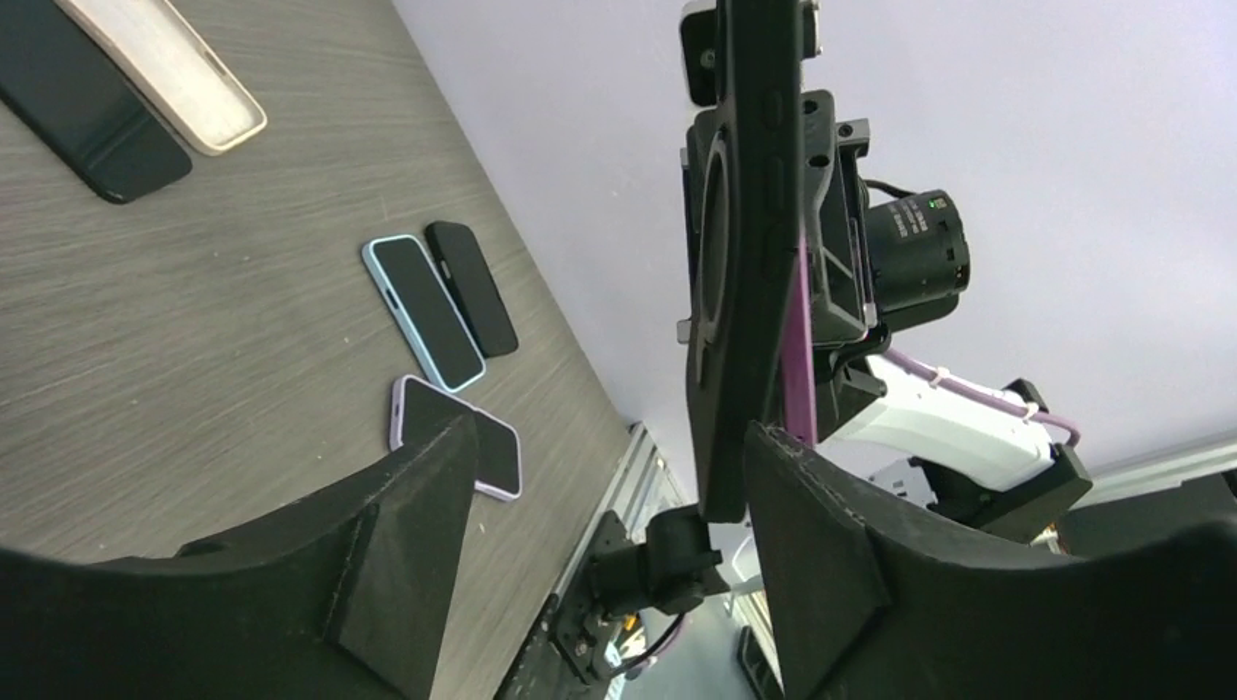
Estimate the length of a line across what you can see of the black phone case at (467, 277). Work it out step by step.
Actual span ~ 15.2 cm
Endpoints: (442, 221), (502, 354)
Span in the image = sqrt((502 - 442)**2 + (354 - 221)**2) = 146 px
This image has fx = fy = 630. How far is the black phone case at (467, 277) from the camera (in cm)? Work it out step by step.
Distance = focal length * actual span / span in the image = 630 * 15.2 / 146 = 65.6 cm
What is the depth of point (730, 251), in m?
0.14
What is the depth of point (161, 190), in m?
0.40
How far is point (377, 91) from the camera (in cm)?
66.7
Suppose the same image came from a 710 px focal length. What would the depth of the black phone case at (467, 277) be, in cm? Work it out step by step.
Distance = focal length * actual span / span in the image = 710 * 15.2 / 146 = 73.9 cm
